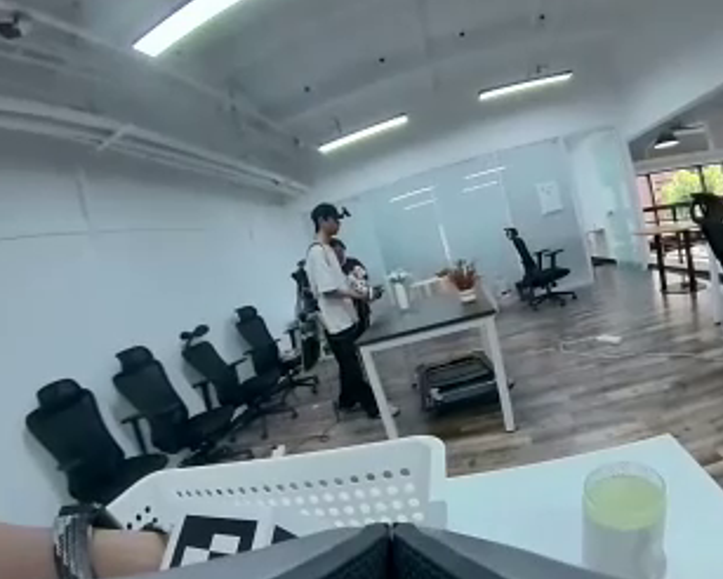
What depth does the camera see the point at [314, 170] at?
Close to 560.5 centimeters.
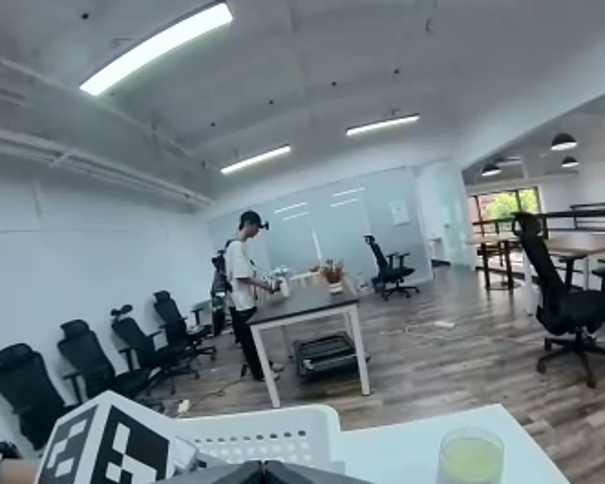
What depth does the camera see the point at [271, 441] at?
Close to 25.3 centimeters.
